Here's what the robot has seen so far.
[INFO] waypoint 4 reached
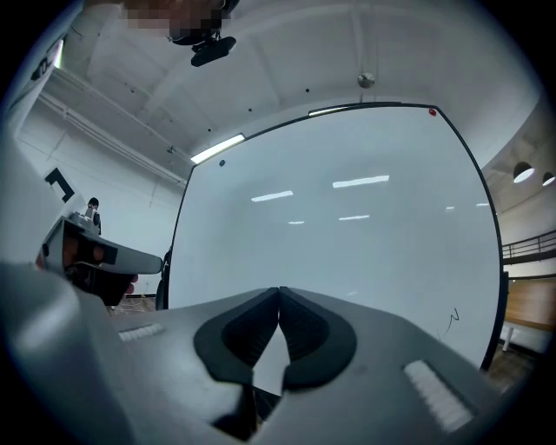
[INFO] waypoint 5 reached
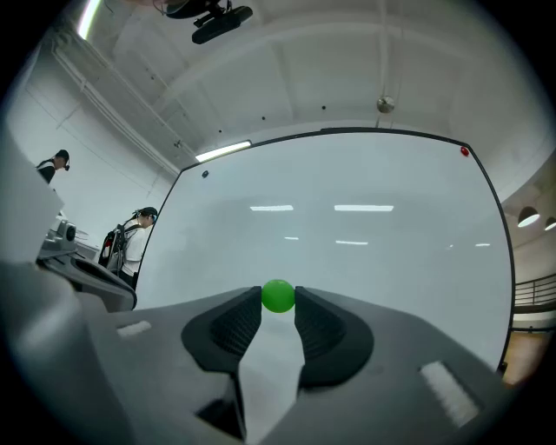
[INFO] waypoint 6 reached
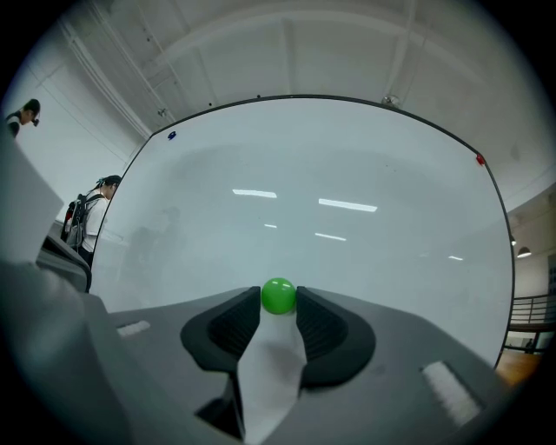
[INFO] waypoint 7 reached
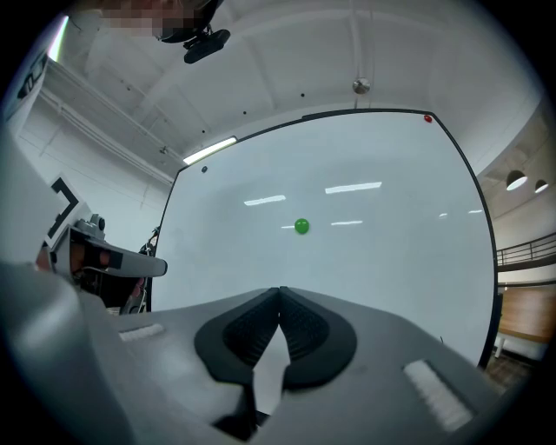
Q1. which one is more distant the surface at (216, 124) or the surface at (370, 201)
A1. The surface at (216, 124).

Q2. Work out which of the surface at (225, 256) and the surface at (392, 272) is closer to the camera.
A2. The surface at (392, 272).

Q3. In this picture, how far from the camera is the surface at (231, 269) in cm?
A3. 29.7 centimeters.

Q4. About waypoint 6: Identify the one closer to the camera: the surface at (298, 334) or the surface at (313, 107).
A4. The surface at (298, 334).

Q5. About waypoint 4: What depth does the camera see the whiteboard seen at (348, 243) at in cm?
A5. 24.8 centimeters.

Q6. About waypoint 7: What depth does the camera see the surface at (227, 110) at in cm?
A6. 186.2 centimeters.

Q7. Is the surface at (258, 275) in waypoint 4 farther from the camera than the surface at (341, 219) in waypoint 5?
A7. Yes.

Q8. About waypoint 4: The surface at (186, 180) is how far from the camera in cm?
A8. 252.4 centimeters.

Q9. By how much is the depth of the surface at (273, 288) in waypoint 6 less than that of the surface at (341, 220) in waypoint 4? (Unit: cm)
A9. 16.2 centimeters.

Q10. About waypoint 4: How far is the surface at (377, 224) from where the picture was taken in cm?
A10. 23.1 centimeters.

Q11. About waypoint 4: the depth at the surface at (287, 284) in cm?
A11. 27.6 centimeters.

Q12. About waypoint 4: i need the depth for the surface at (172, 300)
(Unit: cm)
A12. 44.0 centimeters.

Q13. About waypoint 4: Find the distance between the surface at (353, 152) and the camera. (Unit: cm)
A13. 29.2 centimeters.

